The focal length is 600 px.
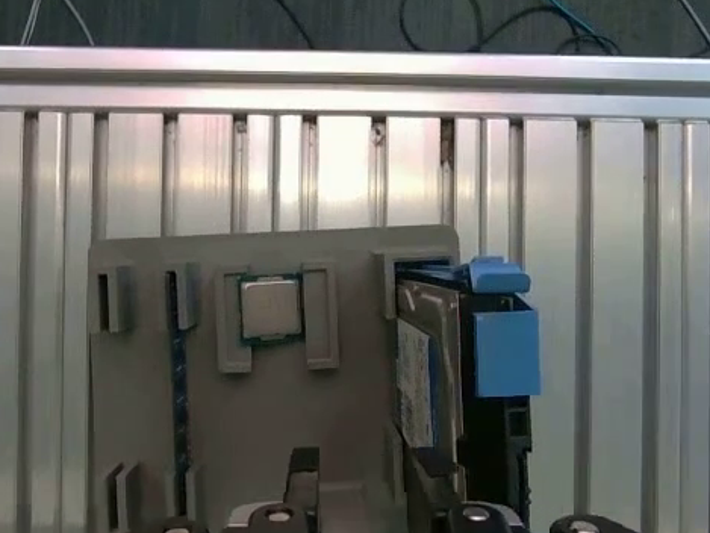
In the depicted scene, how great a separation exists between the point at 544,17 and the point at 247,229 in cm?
108.4

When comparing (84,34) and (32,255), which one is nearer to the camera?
(32,255)

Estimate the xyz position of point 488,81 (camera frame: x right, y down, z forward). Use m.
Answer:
(0.078, -0.109, 0.351)

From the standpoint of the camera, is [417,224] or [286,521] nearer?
[286,521]

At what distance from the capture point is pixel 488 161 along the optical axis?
0.35 meters

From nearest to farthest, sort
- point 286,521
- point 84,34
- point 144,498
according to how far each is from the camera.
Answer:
point 286,521 < point 144,498 < point 84,34

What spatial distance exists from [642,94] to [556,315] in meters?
0.14

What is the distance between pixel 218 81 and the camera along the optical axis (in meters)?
0.34

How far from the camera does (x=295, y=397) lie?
0.34 meters

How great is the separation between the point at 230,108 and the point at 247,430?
18.2 centimetres

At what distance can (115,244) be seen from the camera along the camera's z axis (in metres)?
0.33

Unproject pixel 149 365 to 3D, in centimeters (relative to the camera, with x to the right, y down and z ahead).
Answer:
(-11.4, 5.5, 33.0)

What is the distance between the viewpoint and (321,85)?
345mm

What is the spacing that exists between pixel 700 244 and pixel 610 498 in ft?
0.52

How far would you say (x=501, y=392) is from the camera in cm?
18.9

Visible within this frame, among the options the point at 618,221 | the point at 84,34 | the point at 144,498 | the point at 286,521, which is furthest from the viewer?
the point at 84,34

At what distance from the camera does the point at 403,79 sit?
1.145 feet

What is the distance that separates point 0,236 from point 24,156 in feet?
0.16

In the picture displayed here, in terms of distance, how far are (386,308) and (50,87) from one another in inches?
9.02

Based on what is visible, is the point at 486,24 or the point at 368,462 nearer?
the point at 368,462

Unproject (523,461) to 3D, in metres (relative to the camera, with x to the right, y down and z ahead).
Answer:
(0.053, 0.062, 0.195)

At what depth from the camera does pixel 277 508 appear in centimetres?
11.7

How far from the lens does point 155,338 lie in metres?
0.33
